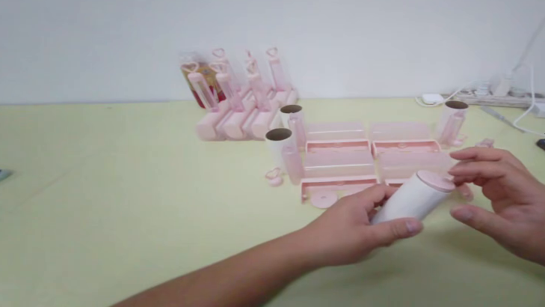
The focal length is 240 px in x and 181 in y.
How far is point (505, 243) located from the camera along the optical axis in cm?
16.8

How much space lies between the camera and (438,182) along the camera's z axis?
0.704 feet

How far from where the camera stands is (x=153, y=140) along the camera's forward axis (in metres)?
0.595

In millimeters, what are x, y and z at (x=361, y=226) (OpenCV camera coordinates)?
(88, 96, 240)

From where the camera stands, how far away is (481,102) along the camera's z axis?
18.92 inches

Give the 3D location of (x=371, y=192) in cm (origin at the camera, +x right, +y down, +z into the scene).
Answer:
(11.0, 5.9, 26.4)

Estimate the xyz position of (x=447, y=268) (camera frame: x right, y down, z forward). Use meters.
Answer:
(0.194, 0.173, 0.254)

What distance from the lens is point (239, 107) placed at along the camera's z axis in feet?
1.782

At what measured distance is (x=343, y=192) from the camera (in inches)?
14.34

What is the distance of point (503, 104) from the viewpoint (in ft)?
1.523

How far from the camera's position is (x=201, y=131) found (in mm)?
545

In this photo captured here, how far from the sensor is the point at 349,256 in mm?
233
